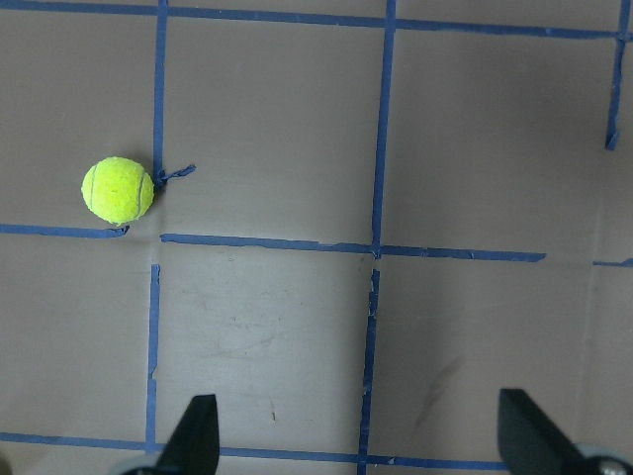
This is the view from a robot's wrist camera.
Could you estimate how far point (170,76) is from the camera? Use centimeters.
roughly 49 centimeters
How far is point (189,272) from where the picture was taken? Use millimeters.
roughly 503 millimeters
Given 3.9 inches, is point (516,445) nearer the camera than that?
nope
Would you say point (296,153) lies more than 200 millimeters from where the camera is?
yep
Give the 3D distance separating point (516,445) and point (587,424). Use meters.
roughly 0.48 meters
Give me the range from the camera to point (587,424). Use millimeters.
roughly 513 millimeters
